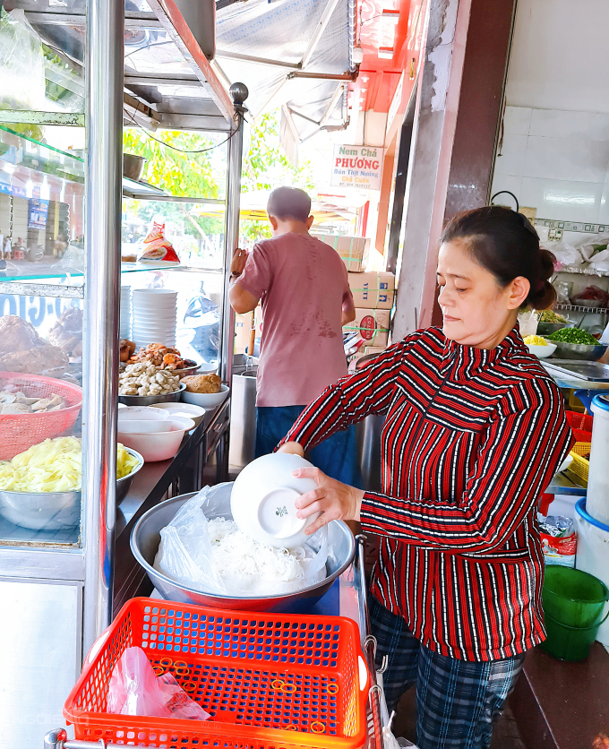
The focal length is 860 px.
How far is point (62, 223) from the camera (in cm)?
146.1
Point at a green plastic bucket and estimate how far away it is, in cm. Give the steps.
Pixel: (568, 640)
Endpoints: (547, 636), (591, 644)
Apparent span = √((591 - 547)² + (644 - 636)²) = 45 px
Real span ≈ 12.3 cm
Depth = focal length · real span / apparent span = 860 · 12.3 / 45 = 235.1 cm
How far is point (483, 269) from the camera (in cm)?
152.4
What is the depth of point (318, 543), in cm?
152.4
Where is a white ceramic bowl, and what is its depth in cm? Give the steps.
Pixel: (271, 500)
Endpoints: (270, 454), (273, 546)
Apparent span = √((273 - 270)² + (546 - 454)²) = 92 px
Real span ≈ 14.2 cm
Depth = focal length · real span / apparent span = 860 · 14.2 / 92 = 132.7 cm
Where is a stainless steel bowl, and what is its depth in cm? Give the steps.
Pixel: (270, 603)
Endpoints: (131, 549), (340, 574)
Apparent span = √((340 - 131)² + (574 - 549)²) = 210 px
Real span ≈ 35.1 cm
Depth = focal length · real span / apparent span = 860 · 35.1 / 210 = 143.7 cm
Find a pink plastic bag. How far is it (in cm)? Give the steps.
Pixel: (148, 691)
Endpoints: (112, 673), (206, 719)
Apparent span = √((206 - 112)² + (719 - 673)²) = 105 px
Real span ≈ 14.7 cm
Depth = focal length · real span / apparent span = 860 · 14.7 / 105 = 120.4 cm
